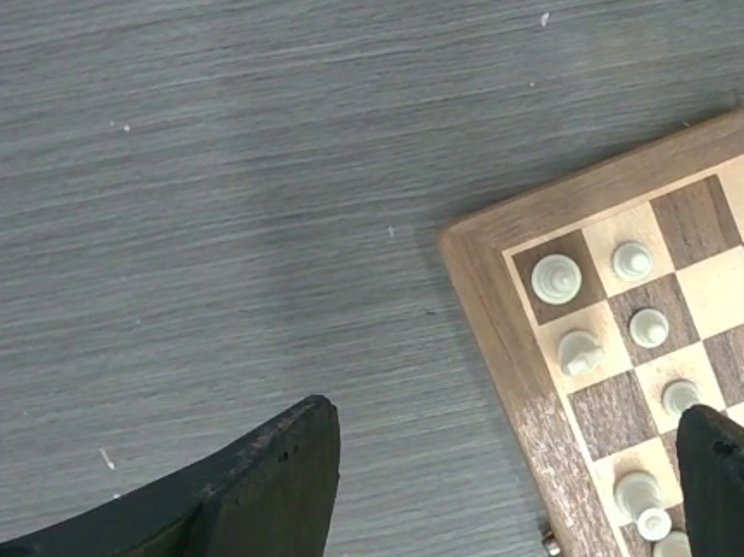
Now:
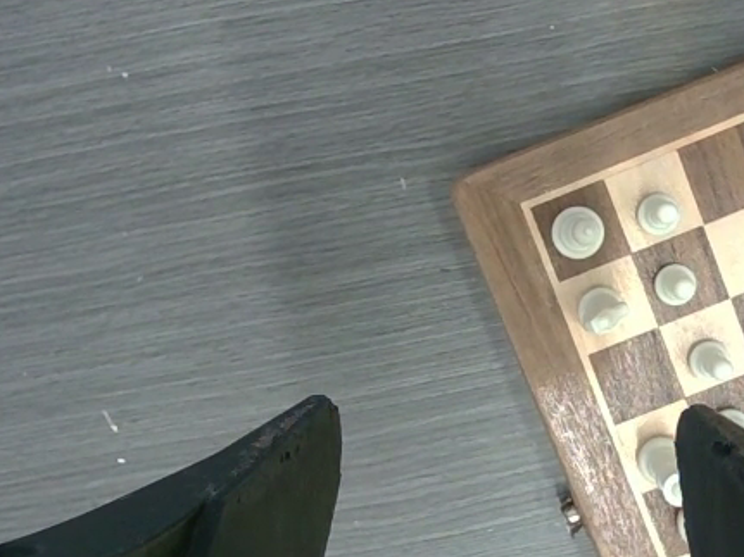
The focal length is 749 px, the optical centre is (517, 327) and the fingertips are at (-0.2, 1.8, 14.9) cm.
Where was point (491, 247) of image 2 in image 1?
[474, 292]
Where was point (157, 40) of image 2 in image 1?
[158, 96]
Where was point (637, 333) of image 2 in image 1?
[613, 374]
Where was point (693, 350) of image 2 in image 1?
[666, 390]
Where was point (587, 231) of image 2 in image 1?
[564, 279]
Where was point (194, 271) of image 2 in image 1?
[190, 314]
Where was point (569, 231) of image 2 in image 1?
[547, 278]
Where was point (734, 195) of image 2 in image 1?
[704, 243]
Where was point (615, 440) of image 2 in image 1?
[593, 476]
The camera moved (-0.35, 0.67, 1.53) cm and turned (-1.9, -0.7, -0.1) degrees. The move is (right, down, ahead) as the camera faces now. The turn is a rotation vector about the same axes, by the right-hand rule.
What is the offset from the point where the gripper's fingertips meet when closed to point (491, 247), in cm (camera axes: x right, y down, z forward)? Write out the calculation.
Match in image 1: (474, 292)
Lens distortion: small
Without the rotation = (474, 292) rotated by (1.9, 0.7, 0.1) degrees = (483, 267)
Disparity in y = 267 - 247 = 20 px
Pixels from centre = 267 - 327 = -60 px
Depth = (focal length * move down - pixels from centre * move ahead) / disparity = (749 * 0.67 - (-60) * 1.53) / 20 = (501.83 - (-91.8)) / 20 = 593.63 / 20 = 29.7 cm
Right of the camera = (x - centre x) * depth / focal length = (491 - 517) * 29.7 / 749 = -1.0 cm
Down from the camera = (y - centre y) * depth / focal length = (247 - 327) * 29.7 / 749 = -3.2 cm
From the fingertips = (right, down, depth) - fingertips = (-1.0, -3.2, 29.7) - (-0.2, 1.8, 14.9) = (-0.8, -5.0, 14.8) cm
Between the fingers? no
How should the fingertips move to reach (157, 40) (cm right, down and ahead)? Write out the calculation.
Match in image 1: (158, 96)
Lens distortion: small
Without the rotation = (158, 96) rotated by (1.9, 0.7, 0.1) degrees = (166, 69)
Disparity in y = 69 - 40 = 29 px
Pixels from centre = 69 - 327 = -258 px
Depth = (focal length * move down - pixels from centre * move ahead) / disparity = (749 * 0.67 - (-258) * 1.53) / 29 = (501.83 - (-394.74)) / 29 = 896.57 / 29 = 30.9 cm
Right of the camera: about -15.0 cm
Down from the camera: about -12.0 cm
From the fingertips = (right, down, depth) - fingertips = (-15.0, -12.0, 30.9) - (-0.2, 1.8, 14.9) = (-14.8, -13.8, 16.0) cm
Between the fingers? no
